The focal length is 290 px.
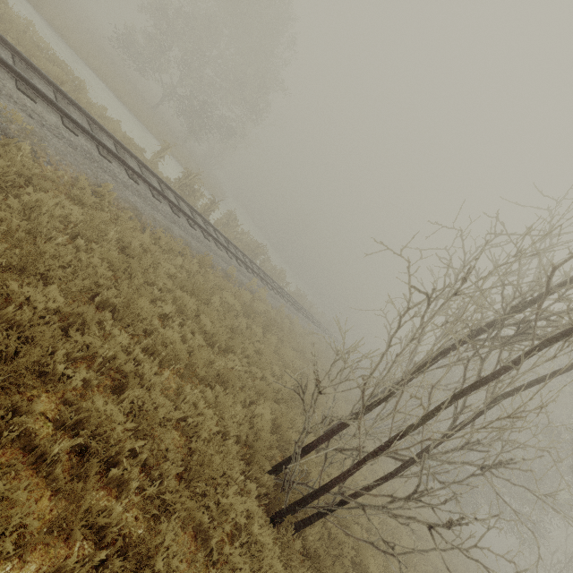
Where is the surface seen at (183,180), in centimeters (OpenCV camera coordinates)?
(-560, -574, 1551)

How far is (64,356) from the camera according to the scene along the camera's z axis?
3.55m

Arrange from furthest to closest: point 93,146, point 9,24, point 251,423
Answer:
point 9,24, point 93,146, point 251,423

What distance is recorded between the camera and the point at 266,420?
6914 mm

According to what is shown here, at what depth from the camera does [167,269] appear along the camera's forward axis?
26.2ft

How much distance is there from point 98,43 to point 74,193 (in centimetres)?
2907

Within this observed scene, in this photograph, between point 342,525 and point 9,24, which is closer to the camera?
point 342,525

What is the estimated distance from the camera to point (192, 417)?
4953 mm

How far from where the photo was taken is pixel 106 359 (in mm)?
4188

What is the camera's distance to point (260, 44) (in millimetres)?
26953

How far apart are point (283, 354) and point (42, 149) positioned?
33.7 feet

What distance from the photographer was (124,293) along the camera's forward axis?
17.8 ft

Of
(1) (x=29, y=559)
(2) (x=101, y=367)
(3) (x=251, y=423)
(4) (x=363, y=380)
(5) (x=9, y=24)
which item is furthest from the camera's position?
(5) (x=9, y=24)

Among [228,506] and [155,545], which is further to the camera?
[228,506]

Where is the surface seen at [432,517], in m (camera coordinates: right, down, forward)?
(8.79, 13.90, 17.20)

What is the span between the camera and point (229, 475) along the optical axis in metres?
4.99

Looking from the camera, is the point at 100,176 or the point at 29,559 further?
the point at 100,176

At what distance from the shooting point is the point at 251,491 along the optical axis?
5.59 m

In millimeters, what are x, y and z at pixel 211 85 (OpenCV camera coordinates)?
(-7017, -18865, 26891)

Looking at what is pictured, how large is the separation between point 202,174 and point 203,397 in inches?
1161

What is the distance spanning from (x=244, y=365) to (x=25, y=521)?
648 centimetres

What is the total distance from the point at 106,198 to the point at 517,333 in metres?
9.20

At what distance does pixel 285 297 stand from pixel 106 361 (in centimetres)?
1757
